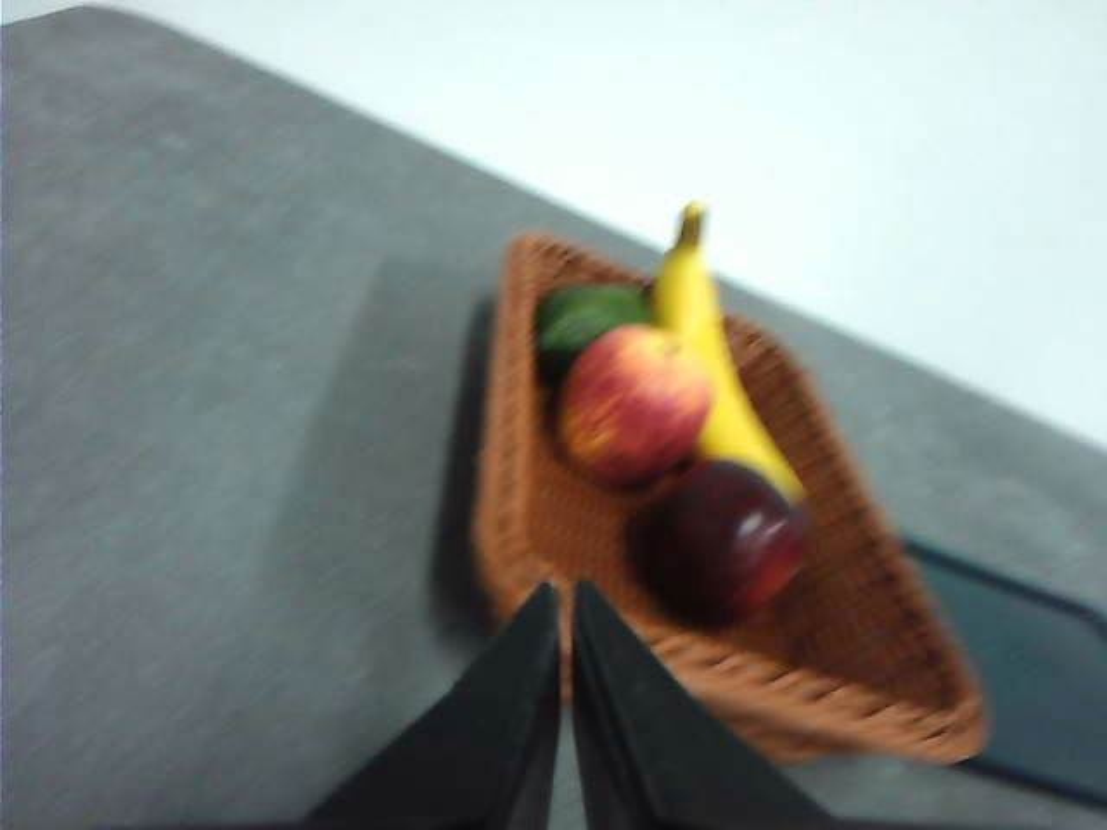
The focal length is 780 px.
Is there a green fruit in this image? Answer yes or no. yes
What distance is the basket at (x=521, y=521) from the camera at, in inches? ~9 inches
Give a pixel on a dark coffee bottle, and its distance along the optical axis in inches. not in the image
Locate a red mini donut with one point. no red mini donut in view
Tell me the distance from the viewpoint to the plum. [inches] ~12 inches
